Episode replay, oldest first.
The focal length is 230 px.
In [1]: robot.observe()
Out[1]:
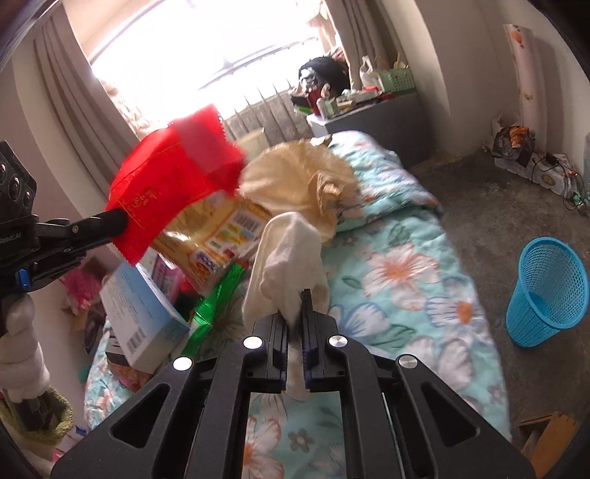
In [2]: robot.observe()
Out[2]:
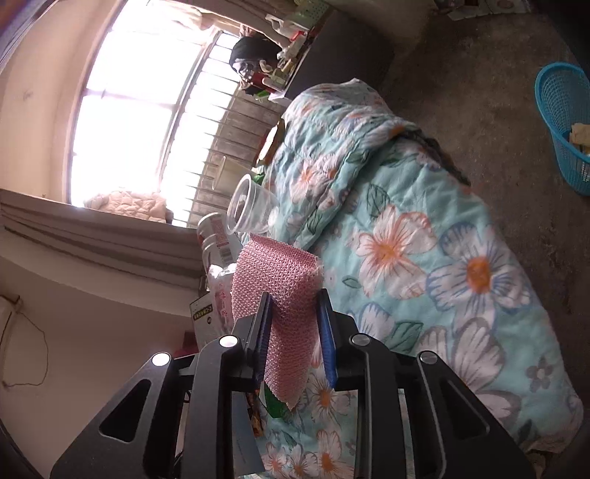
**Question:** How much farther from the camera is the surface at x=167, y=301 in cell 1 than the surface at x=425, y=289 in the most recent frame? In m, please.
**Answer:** 0.11 m

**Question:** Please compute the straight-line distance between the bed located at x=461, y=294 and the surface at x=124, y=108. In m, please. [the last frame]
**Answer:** 2.74 m

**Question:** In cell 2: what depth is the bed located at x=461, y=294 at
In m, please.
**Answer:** 0.09 m

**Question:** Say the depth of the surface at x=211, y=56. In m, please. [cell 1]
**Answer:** 1.57 m

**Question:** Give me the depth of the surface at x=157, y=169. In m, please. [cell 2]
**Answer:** 2.02 m

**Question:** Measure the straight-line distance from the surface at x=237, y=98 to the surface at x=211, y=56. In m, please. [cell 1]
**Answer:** 0.56 m

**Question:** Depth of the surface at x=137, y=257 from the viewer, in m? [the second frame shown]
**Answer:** 1.33 m

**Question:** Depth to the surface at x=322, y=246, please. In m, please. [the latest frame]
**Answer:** 0.22 m

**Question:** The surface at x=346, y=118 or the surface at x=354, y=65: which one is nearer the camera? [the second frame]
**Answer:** The surface at x=346, y=118

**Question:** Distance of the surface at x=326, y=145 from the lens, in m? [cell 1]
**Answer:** 0.42 m

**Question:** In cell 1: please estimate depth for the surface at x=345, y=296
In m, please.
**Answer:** 0.19 m

